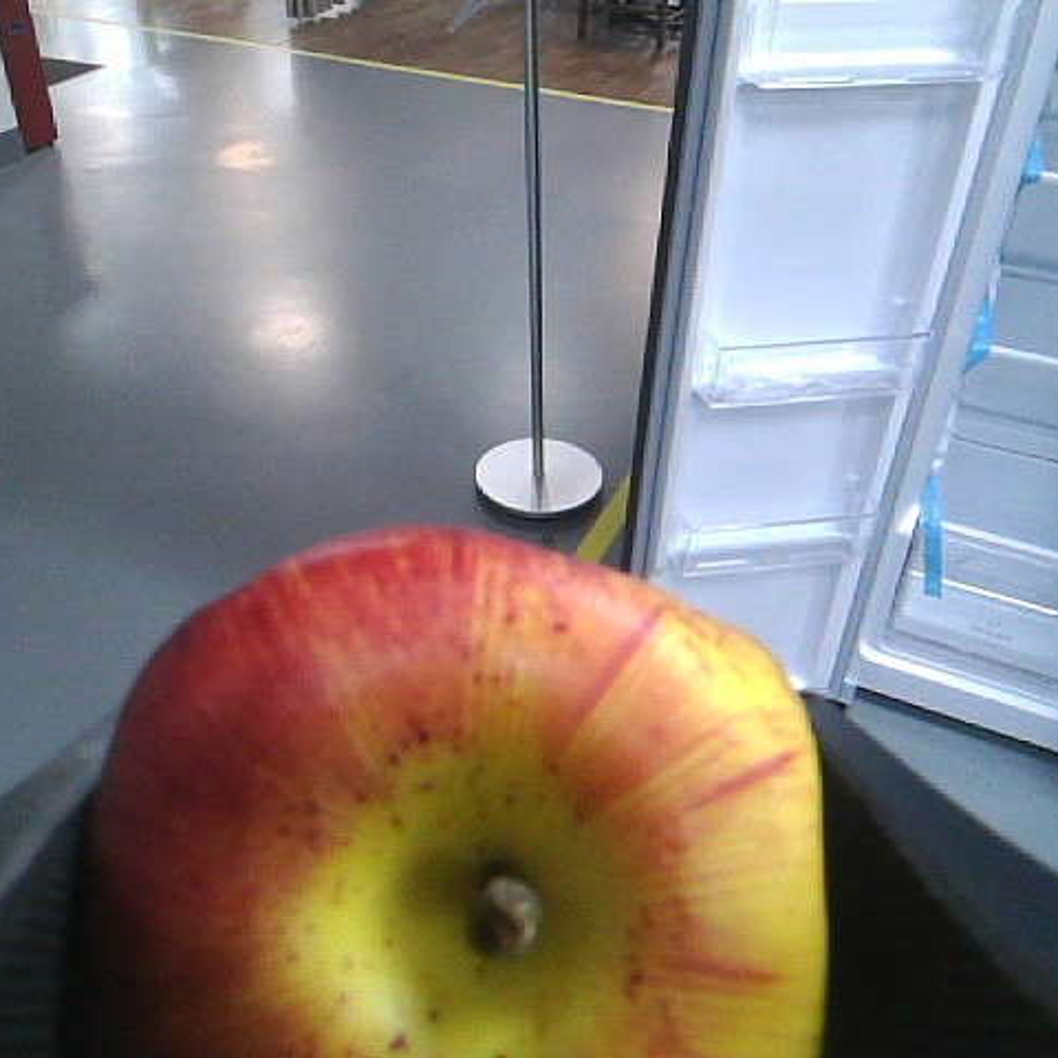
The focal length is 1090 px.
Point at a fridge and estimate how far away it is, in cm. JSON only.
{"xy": [913, 468], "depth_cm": 153.2}
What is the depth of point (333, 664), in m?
0.09
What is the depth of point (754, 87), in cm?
112.8
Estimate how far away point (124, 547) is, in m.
2.18
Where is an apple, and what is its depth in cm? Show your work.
Location: (448, 794)
Opposite edges: (98, 792), (818, 792)
Apparent size = 818 - 98 = 720 px
True size ≈ 6.2 cm
Distance = focal length · true size / apparent size = 1090 · 6.2 / 720 = 9.4 cm
